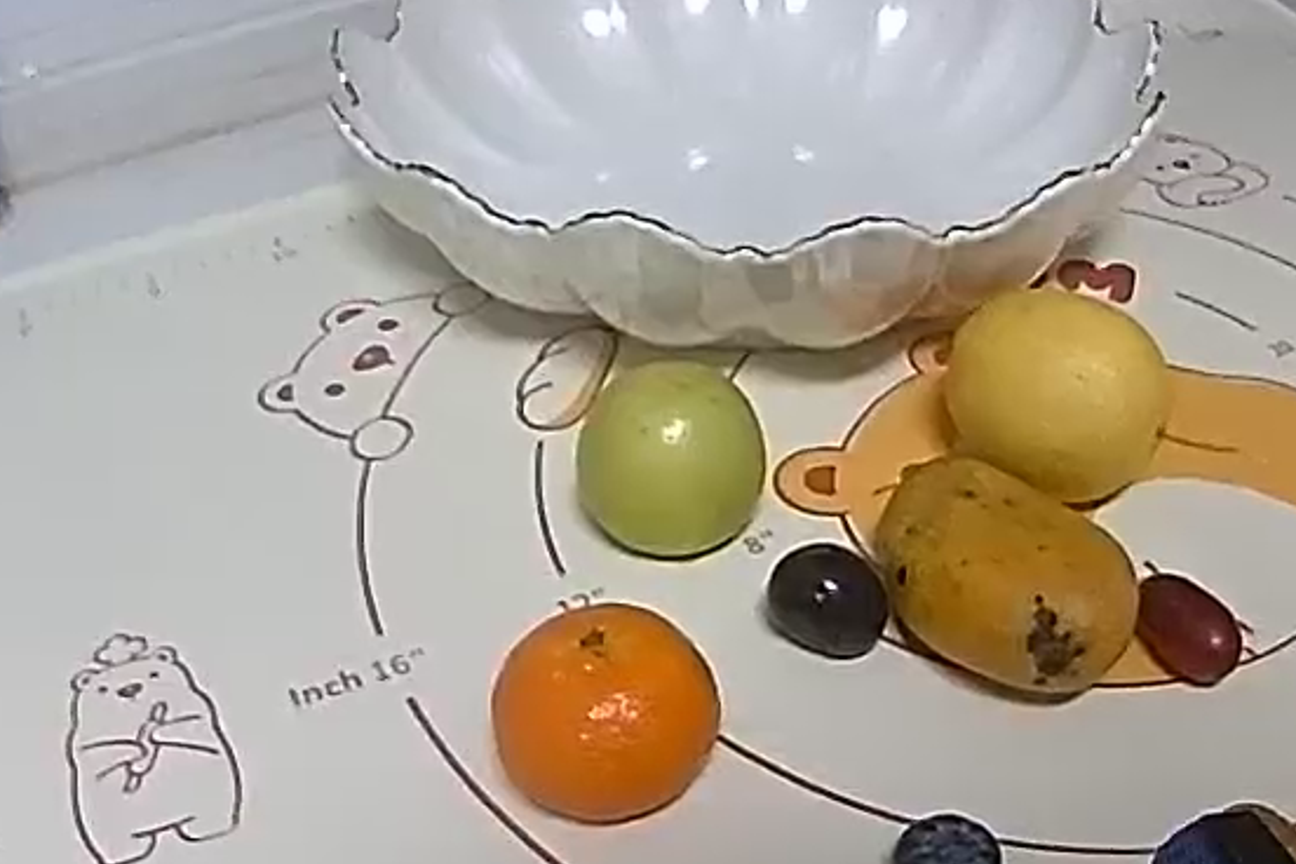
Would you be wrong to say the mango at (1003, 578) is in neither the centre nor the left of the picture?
No
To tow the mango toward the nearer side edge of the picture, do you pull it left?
No
